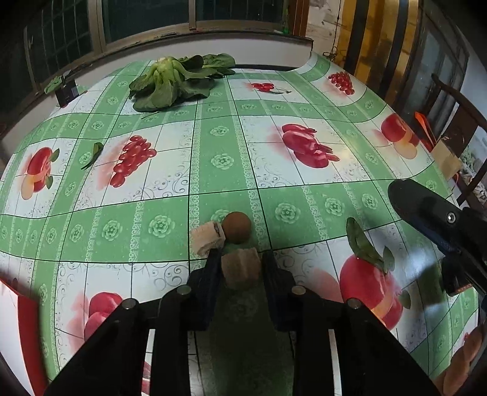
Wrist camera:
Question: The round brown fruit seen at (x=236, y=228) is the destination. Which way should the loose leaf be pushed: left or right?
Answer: Right

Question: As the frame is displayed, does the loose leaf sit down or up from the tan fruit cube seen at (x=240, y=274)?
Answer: Up

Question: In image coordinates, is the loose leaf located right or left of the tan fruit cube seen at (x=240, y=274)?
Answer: Left

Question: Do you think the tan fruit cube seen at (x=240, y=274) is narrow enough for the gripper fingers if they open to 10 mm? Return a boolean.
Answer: False

